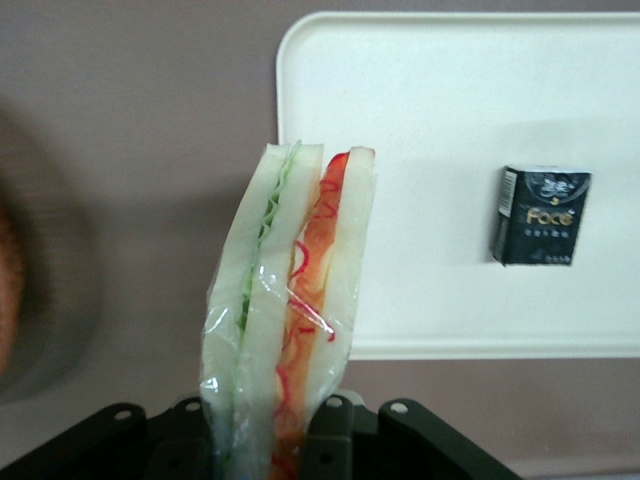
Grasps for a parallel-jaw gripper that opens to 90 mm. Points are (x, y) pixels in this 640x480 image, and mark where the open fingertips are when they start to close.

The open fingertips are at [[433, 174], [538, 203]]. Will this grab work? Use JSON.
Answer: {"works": false, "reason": "finger_hits_object"}

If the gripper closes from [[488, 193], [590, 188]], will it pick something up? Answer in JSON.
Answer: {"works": true}

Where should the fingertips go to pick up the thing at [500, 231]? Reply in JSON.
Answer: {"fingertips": [[476, 233], [588, 219]]}

